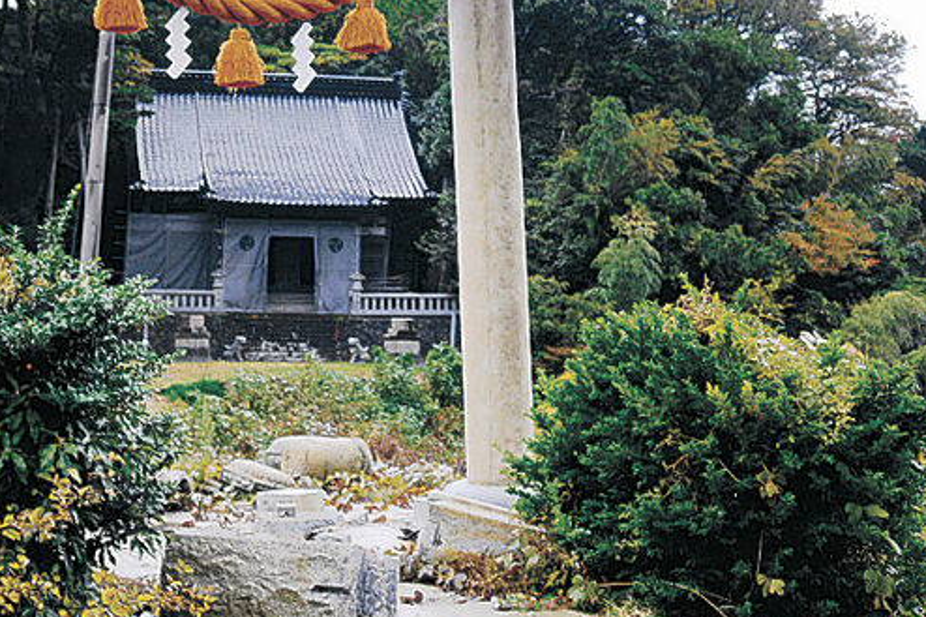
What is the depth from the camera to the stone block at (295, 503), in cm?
608.6
